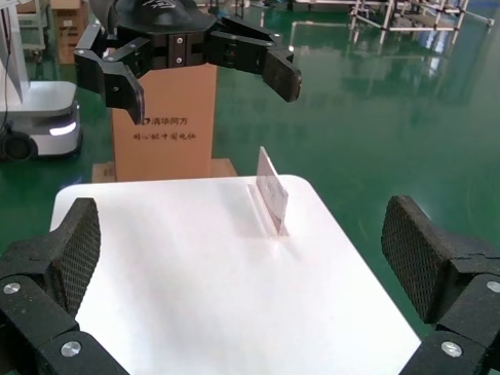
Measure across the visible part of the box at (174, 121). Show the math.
Real size ≈ 34.5 cm
Edge pixels: (112, 125), (213, 120)
Apparent size = √((213 - 112)² + (125 - 120)²) = 101 px
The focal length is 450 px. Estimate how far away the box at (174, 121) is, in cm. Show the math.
Distance = focal length × real size / apparent size = 450 × 34.5 / 101 = 153.7 cm
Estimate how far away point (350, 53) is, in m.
3.853
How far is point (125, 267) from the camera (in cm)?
76.6
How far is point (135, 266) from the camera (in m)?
0.767
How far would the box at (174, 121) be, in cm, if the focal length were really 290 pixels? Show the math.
Distance = focal length × real size / apparent size = 290 × 34.5 / 101 = 99.1 cm
